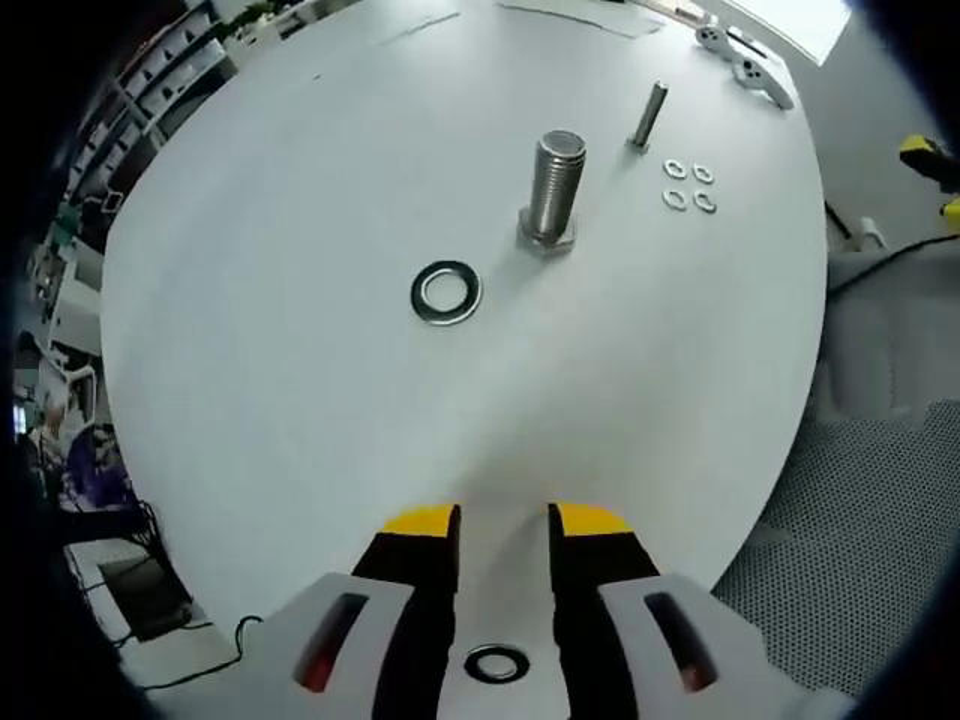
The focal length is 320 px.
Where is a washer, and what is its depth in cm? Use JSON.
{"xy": [438, 269], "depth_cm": 15.7}
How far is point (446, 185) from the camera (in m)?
0.169
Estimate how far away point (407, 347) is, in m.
0.150
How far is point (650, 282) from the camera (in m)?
0.155
